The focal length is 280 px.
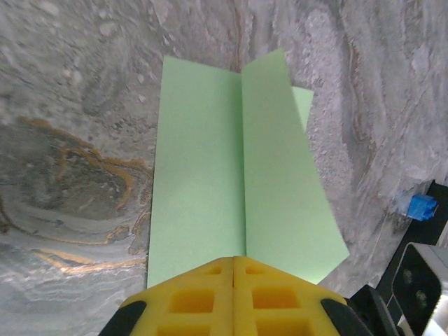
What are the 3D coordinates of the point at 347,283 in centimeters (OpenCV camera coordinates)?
(13.5, 12.9, 30.6)

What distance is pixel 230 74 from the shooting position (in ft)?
0.407

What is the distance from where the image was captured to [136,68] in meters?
0.097

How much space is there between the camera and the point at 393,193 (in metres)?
0.333

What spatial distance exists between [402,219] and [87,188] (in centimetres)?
42.4

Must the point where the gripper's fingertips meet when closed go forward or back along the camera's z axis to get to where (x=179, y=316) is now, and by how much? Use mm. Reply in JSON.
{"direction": "back", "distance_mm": 35}

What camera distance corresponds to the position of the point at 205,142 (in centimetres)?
12.5

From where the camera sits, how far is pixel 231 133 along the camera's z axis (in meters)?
0.133

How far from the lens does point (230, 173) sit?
13.9cm

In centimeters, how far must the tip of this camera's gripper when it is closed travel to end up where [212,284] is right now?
2.3

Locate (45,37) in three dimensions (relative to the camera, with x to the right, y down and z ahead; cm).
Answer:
(-5.2, -3.8, 7.8)

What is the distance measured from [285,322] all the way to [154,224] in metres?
0.075

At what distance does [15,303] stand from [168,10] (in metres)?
0.114

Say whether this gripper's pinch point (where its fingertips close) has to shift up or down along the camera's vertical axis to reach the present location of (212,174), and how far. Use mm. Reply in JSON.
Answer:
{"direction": "up", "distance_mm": 32}

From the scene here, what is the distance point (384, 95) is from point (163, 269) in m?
0.232

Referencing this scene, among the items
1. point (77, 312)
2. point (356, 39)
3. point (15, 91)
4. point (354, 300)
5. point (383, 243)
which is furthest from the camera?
point (383, 243)

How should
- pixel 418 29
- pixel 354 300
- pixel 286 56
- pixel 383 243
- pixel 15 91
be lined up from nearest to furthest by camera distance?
pixel 15 91, pixel 286 56, pixel 354 300, pixel 418 29, pixel 383 243

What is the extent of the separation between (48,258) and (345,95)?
7.76 inches

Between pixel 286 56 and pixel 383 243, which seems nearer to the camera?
pixel 286 56

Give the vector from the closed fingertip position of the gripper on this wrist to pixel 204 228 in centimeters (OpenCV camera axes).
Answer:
(-1.3, -0.5, 4.4)

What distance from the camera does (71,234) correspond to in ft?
0.316

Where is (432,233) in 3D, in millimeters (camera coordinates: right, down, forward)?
(306, 97, 405)

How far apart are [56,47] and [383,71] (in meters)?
0.237

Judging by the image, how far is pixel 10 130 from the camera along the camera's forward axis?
0.078m

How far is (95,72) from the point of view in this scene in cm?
8.8

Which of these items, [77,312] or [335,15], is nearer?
[77,312]
